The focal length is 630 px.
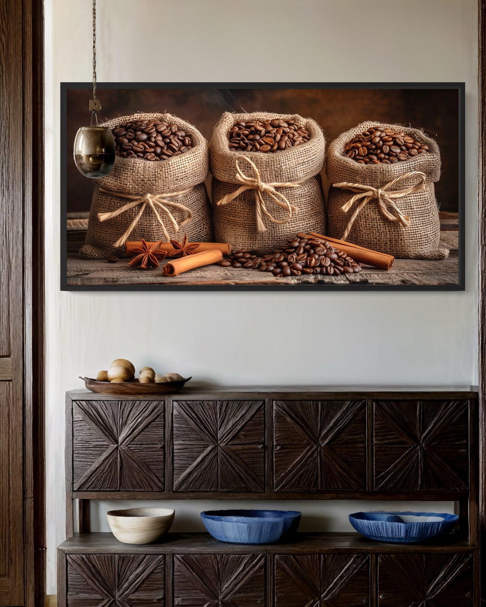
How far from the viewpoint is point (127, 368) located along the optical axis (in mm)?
2752

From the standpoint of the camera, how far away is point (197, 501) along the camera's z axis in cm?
291

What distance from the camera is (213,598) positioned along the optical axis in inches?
100

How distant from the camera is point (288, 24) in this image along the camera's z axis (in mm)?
2961

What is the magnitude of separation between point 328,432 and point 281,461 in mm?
230

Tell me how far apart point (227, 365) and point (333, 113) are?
127 cm

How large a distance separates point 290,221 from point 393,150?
0.58 m

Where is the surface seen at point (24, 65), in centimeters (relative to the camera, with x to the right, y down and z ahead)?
(-102, -112, 297)

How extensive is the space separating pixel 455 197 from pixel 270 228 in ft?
2.85

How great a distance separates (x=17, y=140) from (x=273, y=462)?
1878 millimetres

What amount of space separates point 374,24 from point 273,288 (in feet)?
4.32

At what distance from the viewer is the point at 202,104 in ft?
9.66

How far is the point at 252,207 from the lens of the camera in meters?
2.94

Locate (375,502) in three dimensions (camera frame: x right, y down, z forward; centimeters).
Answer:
(61, 91, 290)

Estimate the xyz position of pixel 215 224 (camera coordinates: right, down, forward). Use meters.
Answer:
(-0.13, -0.37, 2.96)

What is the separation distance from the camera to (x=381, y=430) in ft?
8.64

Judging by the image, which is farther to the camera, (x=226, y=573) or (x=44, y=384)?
(x=44, y=384)

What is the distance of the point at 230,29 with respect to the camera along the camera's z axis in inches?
116

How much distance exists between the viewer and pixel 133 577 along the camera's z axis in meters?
2.56
